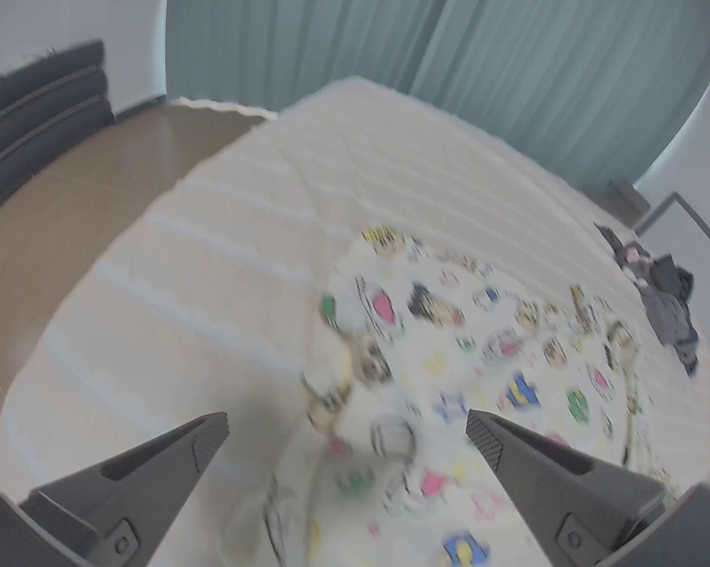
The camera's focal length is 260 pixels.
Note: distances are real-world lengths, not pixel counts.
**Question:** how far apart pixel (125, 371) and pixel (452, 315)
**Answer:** roughly 28.0 cm

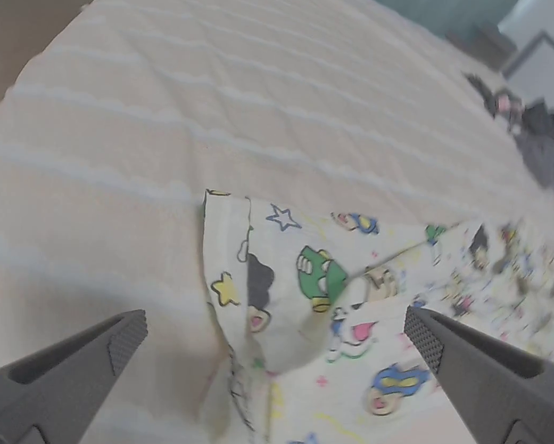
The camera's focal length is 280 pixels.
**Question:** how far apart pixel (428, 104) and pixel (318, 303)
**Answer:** roughly 53.7 cm

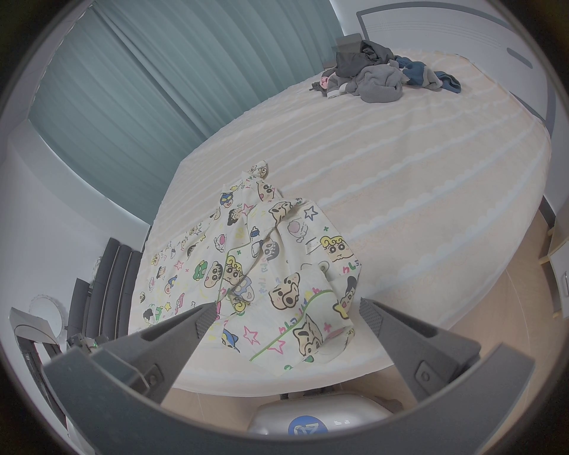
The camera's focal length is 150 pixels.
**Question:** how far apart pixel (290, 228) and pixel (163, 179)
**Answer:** roughly 203.3 cm

